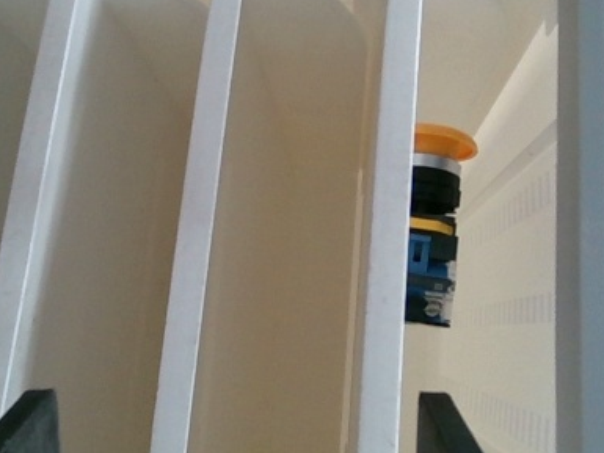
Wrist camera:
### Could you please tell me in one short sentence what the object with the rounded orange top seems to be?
It looks like an electrical push-button switch with a black and blue body, though I can't be certain.

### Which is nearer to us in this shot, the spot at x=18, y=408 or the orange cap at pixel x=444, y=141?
the spot at x=18, y=408

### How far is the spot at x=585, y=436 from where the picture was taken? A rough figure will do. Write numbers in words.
one hundred eighty-seven millimetres

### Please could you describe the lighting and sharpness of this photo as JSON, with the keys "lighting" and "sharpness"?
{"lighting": "soft and uneven, with shadows in places", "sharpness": "slightly soft, but main shapes are clear"}

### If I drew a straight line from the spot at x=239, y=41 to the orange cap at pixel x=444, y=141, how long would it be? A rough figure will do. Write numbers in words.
eighty-eight millimetres

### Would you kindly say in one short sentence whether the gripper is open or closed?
The gripper appears to be open, with its two dark fingers set well apart.

